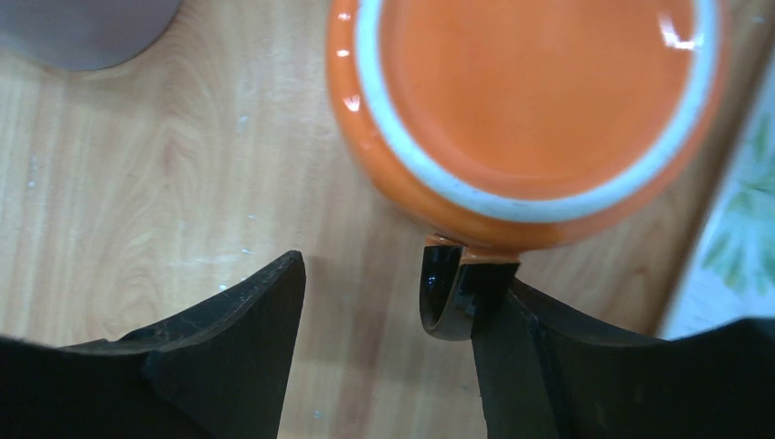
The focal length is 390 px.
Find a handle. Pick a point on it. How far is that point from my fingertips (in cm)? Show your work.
Where the fingertips would meet: pixel (367, 265), depth ≈ 14.9 cm
Handle: pixel (466, 276), depth ≈ 9.0 cm
Ahead = object depth - fingertip depth = 9.0 - 14.9 = -5.9 cm
Right of the fingertips ≈ 2.5 cm
Down from the fingertips ≈ -0.4 cm
Straight-line distance = √(ahead² + right² + down²) = √((-5.9)² + 2.5² + (-0.4)²) = 6.4 cm
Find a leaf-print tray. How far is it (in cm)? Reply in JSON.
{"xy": [725, 292], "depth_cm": 15.9}
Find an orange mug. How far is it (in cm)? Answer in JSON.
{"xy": [525, 109], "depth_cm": 7.6}
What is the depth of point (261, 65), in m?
0.16
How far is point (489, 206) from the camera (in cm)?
7.4
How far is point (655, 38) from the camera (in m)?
0.08
